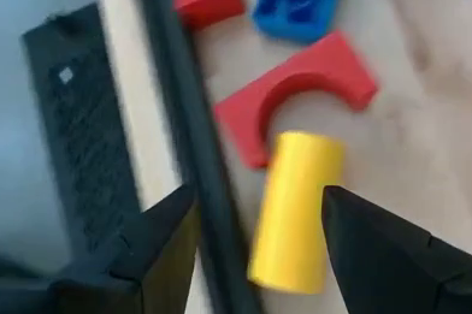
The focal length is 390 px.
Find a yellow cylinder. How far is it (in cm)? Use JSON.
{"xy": [288, 261], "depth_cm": 14.8}
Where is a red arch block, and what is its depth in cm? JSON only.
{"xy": [325, 67], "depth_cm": 15.4}
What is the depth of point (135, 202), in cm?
47.9
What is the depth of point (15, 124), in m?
1.216
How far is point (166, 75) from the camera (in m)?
0.180
